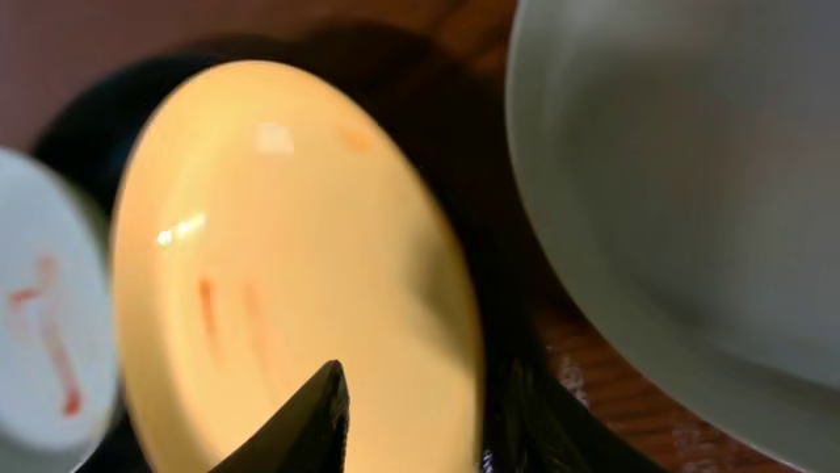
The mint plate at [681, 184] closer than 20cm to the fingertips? yes
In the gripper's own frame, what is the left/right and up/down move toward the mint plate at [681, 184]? 7.2cm right; 3.6cm up
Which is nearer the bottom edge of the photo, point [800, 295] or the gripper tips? the gripper tips
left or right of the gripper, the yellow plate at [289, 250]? left
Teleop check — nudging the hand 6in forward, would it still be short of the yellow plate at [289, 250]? no
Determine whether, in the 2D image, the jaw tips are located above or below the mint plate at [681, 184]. below
